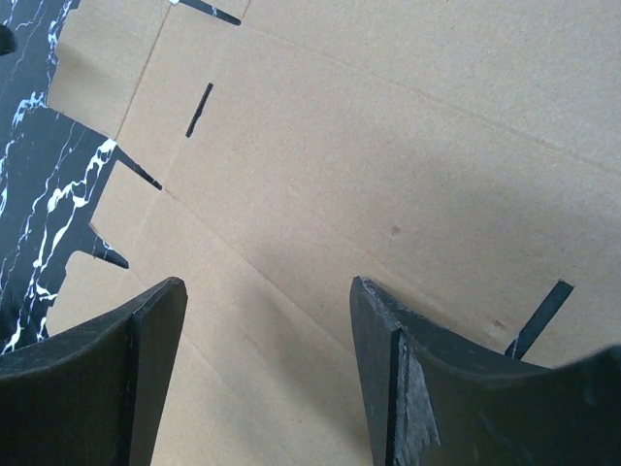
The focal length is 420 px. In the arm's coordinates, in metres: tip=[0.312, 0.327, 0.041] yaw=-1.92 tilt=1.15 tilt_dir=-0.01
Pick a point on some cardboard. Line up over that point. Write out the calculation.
Cardboard: at (421, 149)
Where the gripper would land: (303, 289)
Offset right in the picture ≈ 0.051 m
Offset up in the picture ≈ 0.046 m
Picture right, in the arm's axes = (cos(yaw), sin(yaw)) = (cos(-1.92), sin(-1.92)) = (-0.342, -0.940)
Picture up, in the arm's axes = (-sin(yaw), cos(yaw)) = (0.940, -0.342)
Move = offset right × picture right + offset up × picture up = 0.051 × (-0.342, -0.940) + 0.046 × (0.940, -0.342) = (0.026, -0.064) m
Target = tip + move = (0.312, 0.327) + (0.026, -0.064) = (0.338, 0.263) m
Distance to move = √(0.026² + (-0.064)²) = 0.069 m
Lined up to begin with (within 0.02 m)? 0.069 ≥ 0.02, so no
